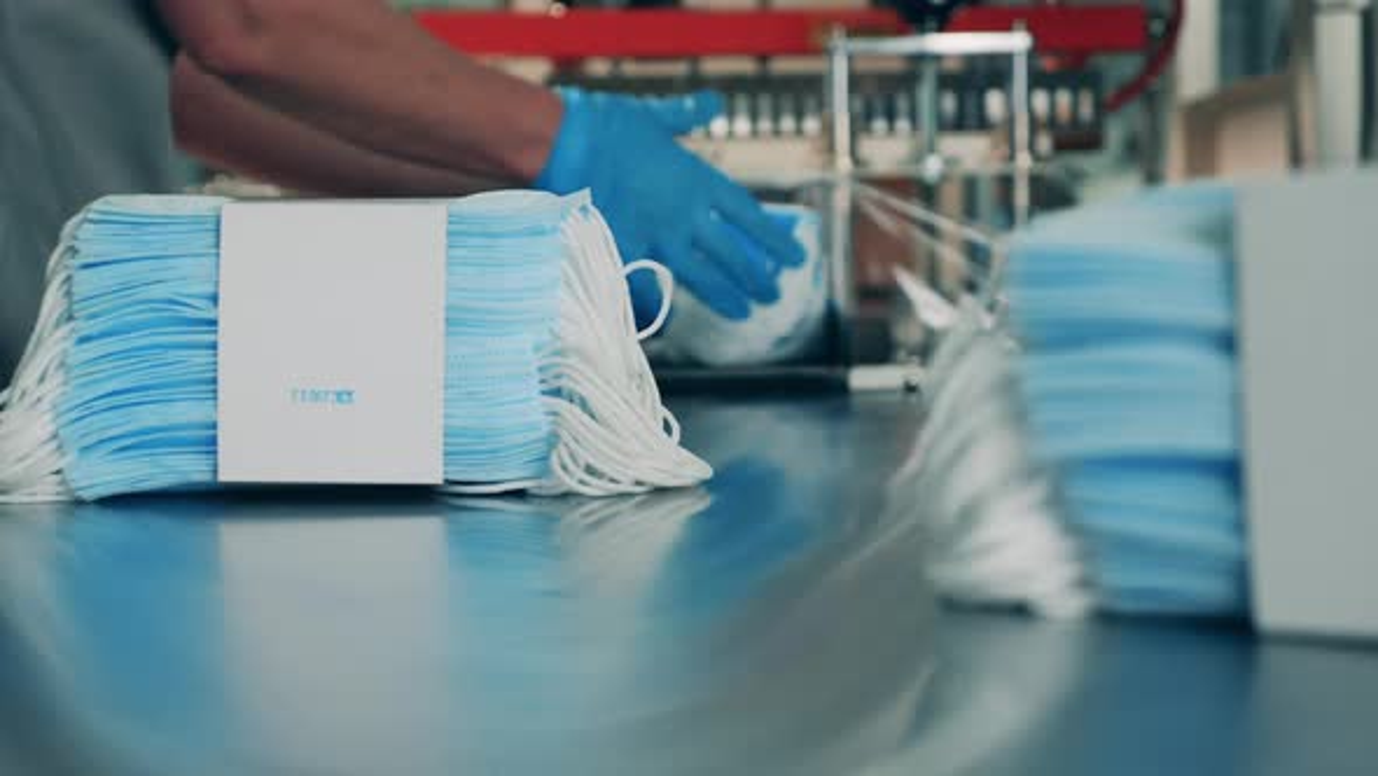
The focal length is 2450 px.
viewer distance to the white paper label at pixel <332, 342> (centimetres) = 79.7
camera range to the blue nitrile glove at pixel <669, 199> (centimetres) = 110.9
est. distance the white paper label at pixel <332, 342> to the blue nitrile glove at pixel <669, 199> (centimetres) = 33.7
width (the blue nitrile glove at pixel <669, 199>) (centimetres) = 8.3
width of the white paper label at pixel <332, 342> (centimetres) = 7.3
